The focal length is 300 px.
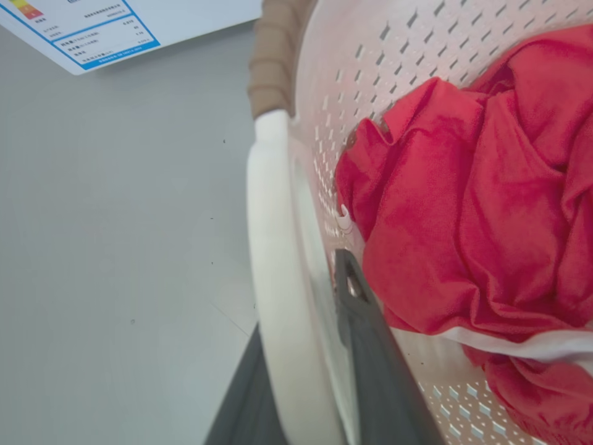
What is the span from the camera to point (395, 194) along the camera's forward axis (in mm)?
147

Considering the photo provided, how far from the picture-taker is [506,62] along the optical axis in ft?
0.458

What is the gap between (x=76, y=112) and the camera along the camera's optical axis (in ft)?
0.714

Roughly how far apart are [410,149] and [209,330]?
0.176 m

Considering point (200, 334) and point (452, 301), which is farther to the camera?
point (200, 334)

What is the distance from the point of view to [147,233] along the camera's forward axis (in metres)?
0.216

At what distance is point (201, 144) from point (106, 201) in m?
0.077

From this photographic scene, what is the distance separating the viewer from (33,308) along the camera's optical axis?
226mm

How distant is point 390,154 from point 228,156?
111mm

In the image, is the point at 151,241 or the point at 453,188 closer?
the point at 453,188

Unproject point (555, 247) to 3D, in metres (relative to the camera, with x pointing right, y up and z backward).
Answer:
(0.119, -0.012, -0.125)

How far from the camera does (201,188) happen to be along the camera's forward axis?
21.2 centimetres

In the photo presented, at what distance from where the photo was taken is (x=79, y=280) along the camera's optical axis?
0.222 m

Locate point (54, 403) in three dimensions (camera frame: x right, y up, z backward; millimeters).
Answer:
(-176, -132, -228)

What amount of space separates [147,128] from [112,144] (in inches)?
1.05

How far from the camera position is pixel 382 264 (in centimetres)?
15.2

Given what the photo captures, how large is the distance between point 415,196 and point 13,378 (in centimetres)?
30.8

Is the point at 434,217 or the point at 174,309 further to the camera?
the point at 174,309

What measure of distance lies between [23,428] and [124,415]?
0.082 meters

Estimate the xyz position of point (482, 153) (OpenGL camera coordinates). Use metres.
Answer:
(0.088, 0.033, -0.133)

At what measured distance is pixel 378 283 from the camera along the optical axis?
154mm
